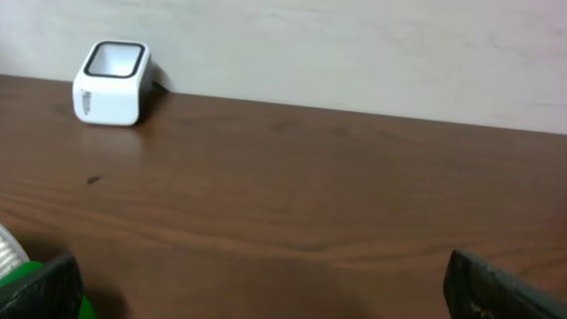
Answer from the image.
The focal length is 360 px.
Q: Camera-to-spot at pixel (348, 119) range (m)? Digits only.
A: 0.594
Q: how far apart the spot at pixel (242, 212) and the spot at pixel (102, 133)
(in m) Digits only.
A: 0.239
Q: Estimate how far from the lens the spot at pixel (242, 212) is. (in m) Digits only.
A: 0.368
Q: which one is more distant the spot at pixel (335, 10) or the spot at pixel (122, 298)
A: spot at pixel (335, 10)
Q: Distance from the spot at pixel (11, 68) to the spot at pixel (122, 298) (m)? Digits only.
A: 0.548
Q: Along the viewing direction, how far away is the spot at pixel (102, 133) (m)? Digits only.
A: 0.465
Q: Tell me how far it is between the spot at pixel (57, 253) and the spot at pixel (348, 119). (in m) Digits only.
A: 0.447
